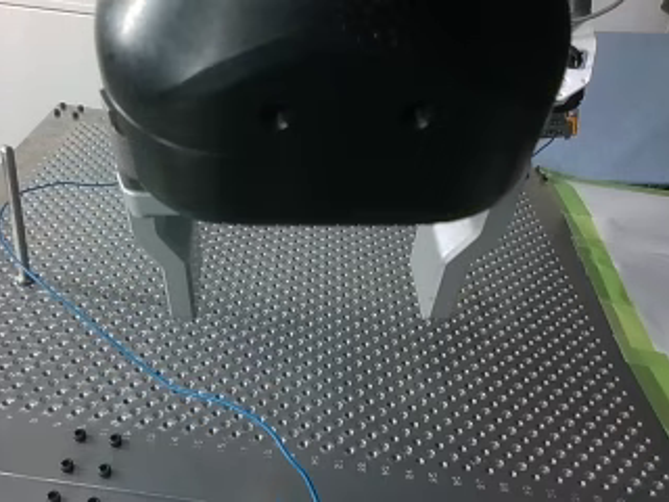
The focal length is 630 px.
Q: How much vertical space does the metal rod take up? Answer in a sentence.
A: Its top is 154 millimetres up.
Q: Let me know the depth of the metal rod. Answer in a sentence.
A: It's about 604 millimetres away.
